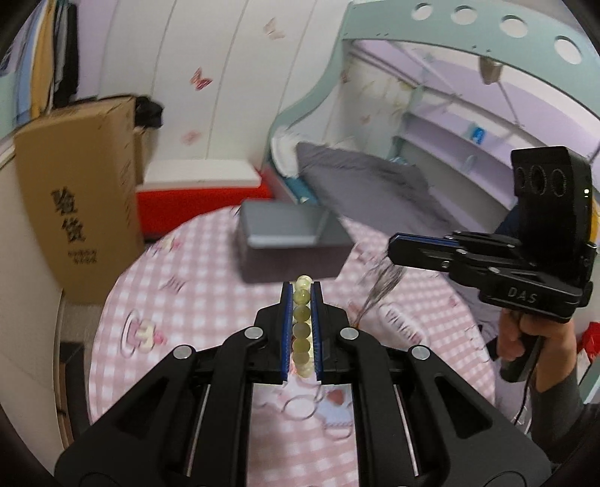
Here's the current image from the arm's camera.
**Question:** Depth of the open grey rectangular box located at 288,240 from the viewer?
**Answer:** 0.27 m

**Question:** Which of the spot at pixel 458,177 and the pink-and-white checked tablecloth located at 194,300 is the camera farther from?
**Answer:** the spot at pixel 458,177

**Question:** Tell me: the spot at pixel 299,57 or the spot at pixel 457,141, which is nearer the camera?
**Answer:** the spot at pixel 299,57

